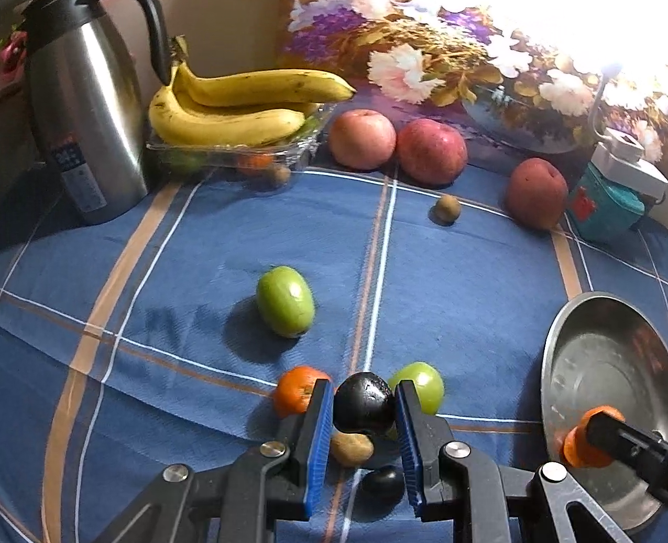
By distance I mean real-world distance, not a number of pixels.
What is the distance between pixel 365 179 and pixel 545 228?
0.21 meters

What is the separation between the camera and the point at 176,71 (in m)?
0.27

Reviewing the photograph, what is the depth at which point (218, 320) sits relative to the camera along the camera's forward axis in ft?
0.75

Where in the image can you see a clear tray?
(229, 152)

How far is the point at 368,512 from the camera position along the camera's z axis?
0.519ft

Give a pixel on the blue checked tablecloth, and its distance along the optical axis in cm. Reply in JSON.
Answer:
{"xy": [172, 260], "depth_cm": 25.9}

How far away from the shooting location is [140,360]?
0.20 metres

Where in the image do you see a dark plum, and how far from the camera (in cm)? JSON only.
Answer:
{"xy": [363, 402], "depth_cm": 11.5}

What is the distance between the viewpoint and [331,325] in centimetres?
23.3

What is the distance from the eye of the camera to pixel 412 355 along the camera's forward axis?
0.22 metres

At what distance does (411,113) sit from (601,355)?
0.34 metres

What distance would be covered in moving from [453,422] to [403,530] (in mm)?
83

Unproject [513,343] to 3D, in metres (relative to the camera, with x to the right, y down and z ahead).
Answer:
(0.146, 0.057, 0.228)

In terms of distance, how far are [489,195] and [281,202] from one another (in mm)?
233

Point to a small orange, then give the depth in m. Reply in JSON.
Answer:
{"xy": [295, 389], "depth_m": 0.176}

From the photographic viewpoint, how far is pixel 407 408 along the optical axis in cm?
9.9

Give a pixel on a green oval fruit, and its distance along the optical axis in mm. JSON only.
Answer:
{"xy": [285, 302], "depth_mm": 208}

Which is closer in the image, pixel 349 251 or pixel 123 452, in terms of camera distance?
pixel 123 452

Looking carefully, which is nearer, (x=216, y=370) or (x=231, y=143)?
(x=216, y=370)

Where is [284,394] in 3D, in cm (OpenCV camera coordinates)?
(-3.0, 7.1, 17.6)

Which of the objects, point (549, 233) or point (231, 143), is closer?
point (231, 143)

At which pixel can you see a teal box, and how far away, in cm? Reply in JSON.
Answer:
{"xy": [609, 207], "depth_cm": 26.9}

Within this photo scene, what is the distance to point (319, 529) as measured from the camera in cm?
15.0
